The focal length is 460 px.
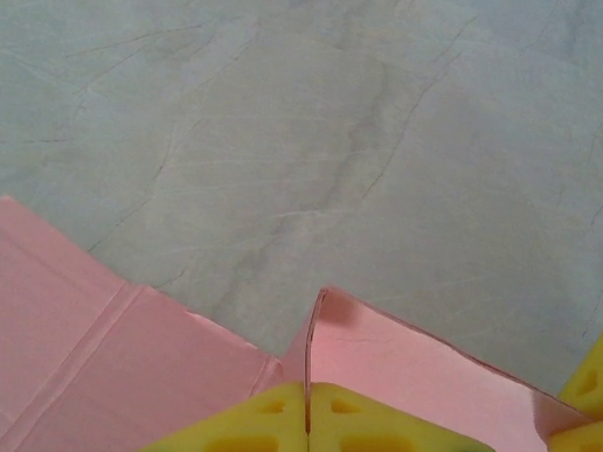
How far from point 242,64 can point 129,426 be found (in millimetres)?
140

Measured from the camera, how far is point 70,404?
11.1cm

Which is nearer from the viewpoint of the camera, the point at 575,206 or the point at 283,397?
the point at 283,397

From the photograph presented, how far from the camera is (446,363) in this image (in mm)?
139

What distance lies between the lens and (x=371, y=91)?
0.20 m

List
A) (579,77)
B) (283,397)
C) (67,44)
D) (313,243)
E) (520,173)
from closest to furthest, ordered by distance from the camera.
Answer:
(283,397) → (313,243) → (67,44) → (520,173) → (579,77)

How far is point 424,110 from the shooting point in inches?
7.88

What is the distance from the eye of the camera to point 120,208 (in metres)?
0.14

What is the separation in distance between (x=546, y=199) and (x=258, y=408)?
16.0 cm

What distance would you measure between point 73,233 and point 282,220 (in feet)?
0.21

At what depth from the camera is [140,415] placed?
0.11 metres

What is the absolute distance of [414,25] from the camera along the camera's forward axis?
0.764ft

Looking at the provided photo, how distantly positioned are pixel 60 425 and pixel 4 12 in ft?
0.51

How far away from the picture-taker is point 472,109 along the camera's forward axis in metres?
0.21

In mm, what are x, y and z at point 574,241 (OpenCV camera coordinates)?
(108, 6, 179)

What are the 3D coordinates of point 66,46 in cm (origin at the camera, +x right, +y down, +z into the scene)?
(-8.8, -6.7, 17.2)

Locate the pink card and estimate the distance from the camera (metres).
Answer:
[54, 350], 0.116 metres

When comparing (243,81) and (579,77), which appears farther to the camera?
(579,77)
